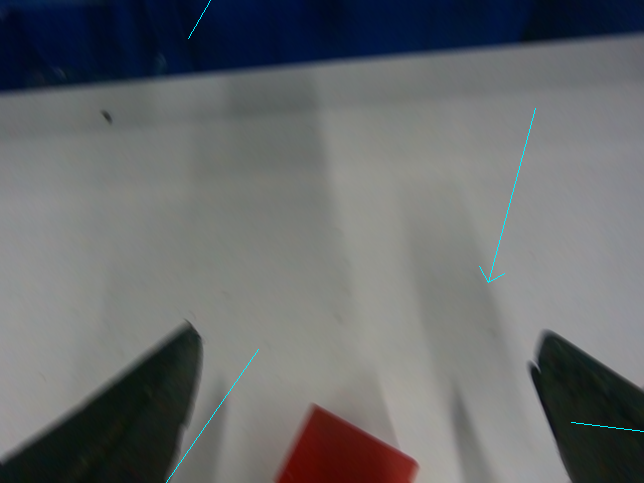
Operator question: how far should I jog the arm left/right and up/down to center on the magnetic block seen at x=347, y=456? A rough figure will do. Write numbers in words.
Left by zero centimetres; down by three centimetres.
